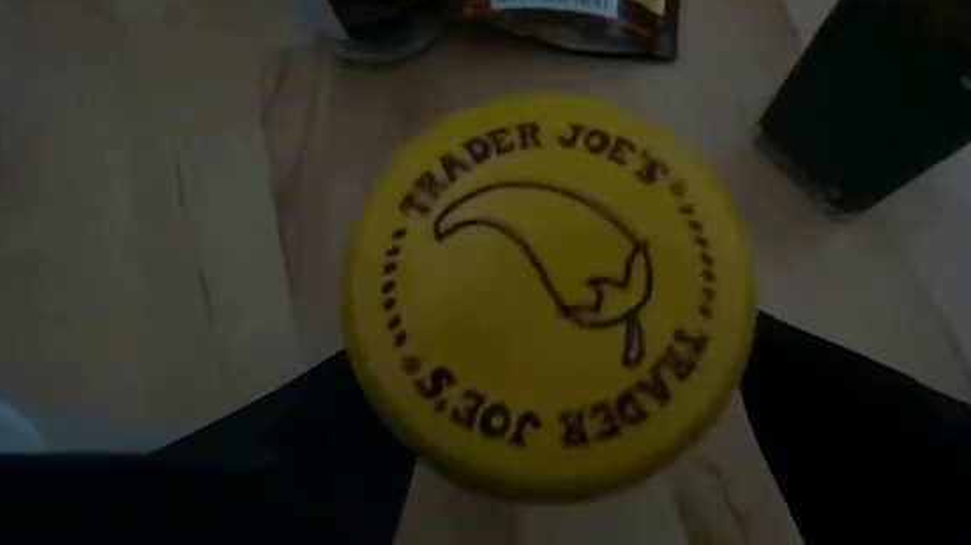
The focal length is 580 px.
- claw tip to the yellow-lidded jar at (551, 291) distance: 5 centimeters.
